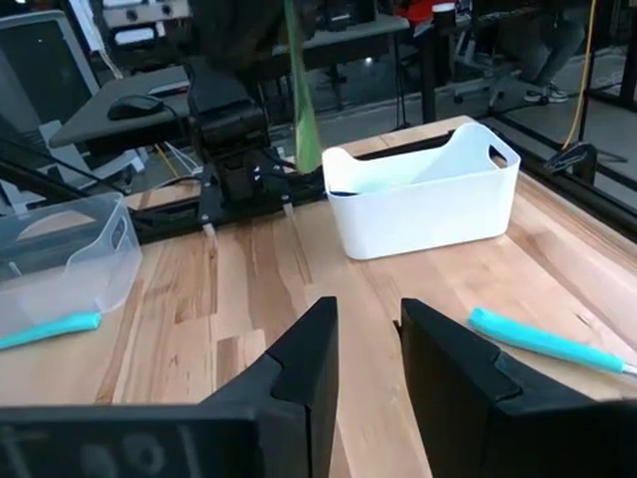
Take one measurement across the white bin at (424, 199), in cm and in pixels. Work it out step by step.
True size ~ 18.4 cm
Opposite edges: (331, 207), (517, 173)
Apparent size = sqrt((517 - 331)**2 + (207 - 173)**2) = 189 px
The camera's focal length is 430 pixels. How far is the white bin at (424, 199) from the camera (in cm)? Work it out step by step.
Distance = focal length * true size / apparent size = 430 * 18.4 / 189 = 41.9 cm
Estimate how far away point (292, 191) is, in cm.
58.9
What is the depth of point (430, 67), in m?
2.511
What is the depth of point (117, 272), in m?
0.465
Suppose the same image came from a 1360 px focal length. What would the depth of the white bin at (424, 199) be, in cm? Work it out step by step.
Distance = focal length * true size / apparent size = 1360 * 18.4 / 189 = 132.4 cm
